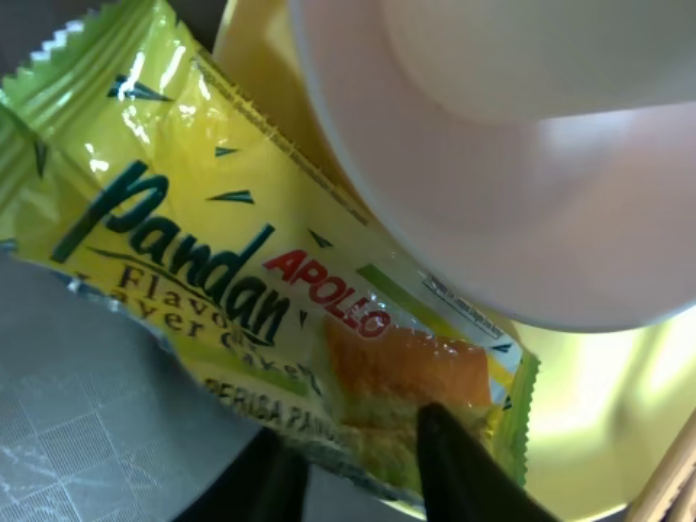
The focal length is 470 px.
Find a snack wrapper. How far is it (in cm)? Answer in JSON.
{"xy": [116, 168], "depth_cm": 6.9}
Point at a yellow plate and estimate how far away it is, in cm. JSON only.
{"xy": [625, 379], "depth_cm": 14.8}
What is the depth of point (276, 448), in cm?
7.4
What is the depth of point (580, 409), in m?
0.14
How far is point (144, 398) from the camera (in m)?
0.11
